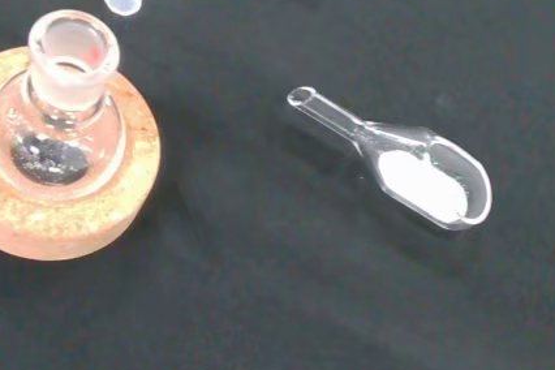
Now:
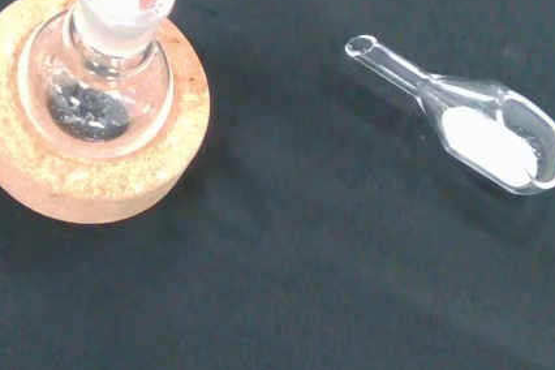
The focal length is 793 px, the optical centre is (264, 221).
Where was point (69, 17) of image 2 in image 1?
[27, 77]
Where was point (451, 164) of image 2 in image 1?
[387, 202]
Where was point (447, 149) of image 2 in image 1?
[383, 188]
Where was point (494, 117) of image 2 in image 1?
[423, 160]
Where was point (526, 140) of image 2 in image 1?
[456, 179]
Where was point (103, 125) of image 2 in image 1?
[62, 171]
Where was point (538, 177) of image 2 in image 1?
[467, 214]
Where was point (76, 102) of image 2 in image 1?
[35, 150]
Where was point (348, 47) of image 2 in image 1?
[290, 97]
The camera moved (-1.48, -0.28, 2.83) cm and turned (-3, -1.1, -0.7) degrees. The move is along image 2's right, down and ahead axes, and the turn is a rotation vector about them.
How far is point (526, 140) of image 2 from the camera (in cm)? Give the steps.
Same point in image 1: (456, 179)
Lens distortion: small
Corrected for the turn = (456, 179) rotated by (3, 1.1, 0.7) degrees = (474, 139)
Shift in x = 474 - 526 = -52 px
Pixels from centre = 474 - 264 = 210 px
Depth = (focal length * move right - pixels from centre * move ahead) / shift = (793 * (-1.48) - 210 * 2.83) / (-52) = (-1173.64 - 594.3) / (-52) = -1767.94 / (-52) = 34.0 cm
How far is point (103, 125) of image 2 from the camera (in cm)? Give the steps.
Same point in image 1: (62, 171)
Lens distortion: small
Corrected for the turn = (62, 171) rotated by (3, 1.1, 0.7) degrees = (78, 127)
Shift in x = 78 - 103 = -25 px
Pixels from centre = 78 - 264 = -186 px
Depth = (focal length * move right - pixels from centre * move ahead) / shift = (793 * (-1.48) - (-186) * 2.83) / (-25) = (-1173.64 - (-526.38)) / (-25) = -647.26 / (-25) = 25.9 cm
